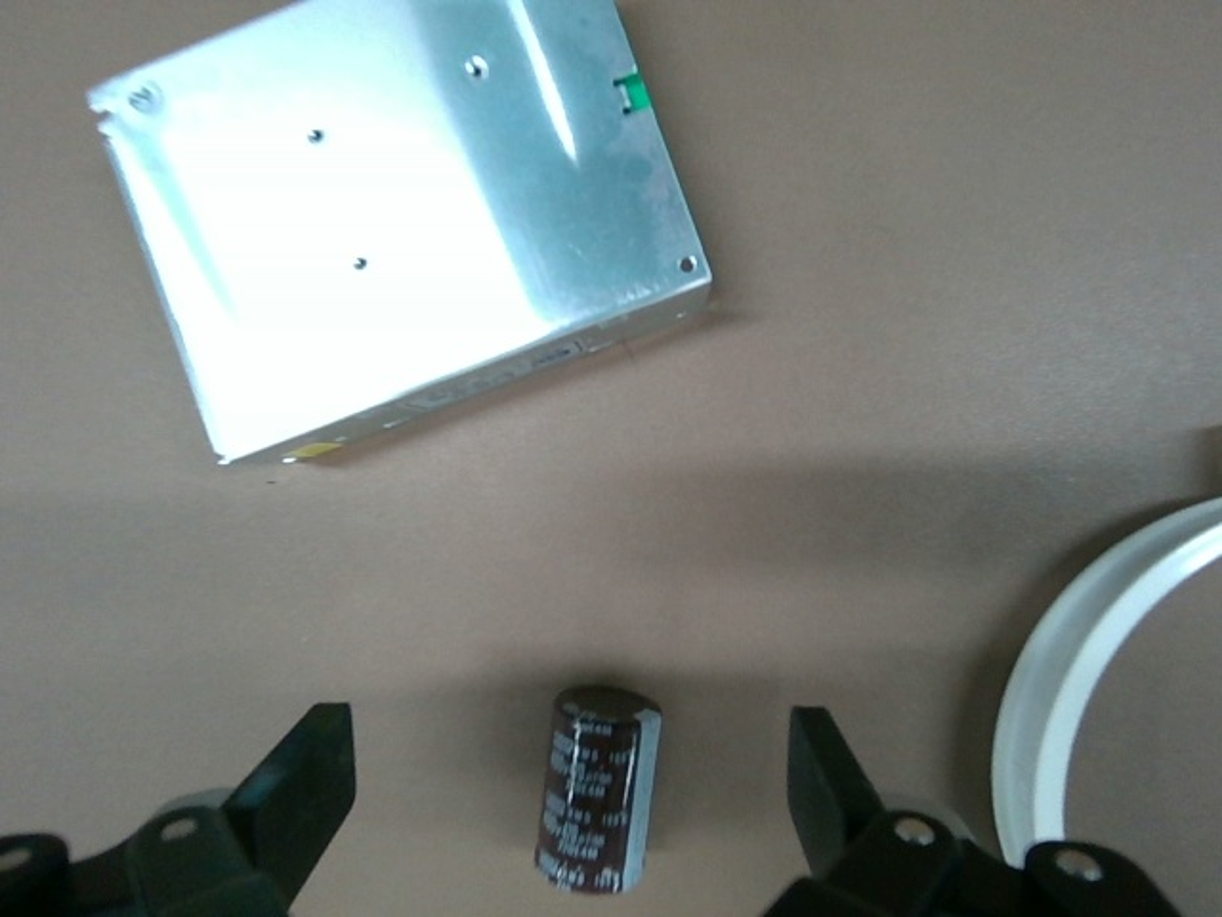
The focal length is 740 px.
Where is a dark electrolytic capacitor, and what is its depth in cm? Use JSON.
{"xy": [598, 793], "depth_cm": 19.2}
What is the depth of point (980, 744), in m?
0.21
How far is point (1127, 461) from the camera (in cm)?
20.8
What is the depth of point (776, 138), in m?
0.21
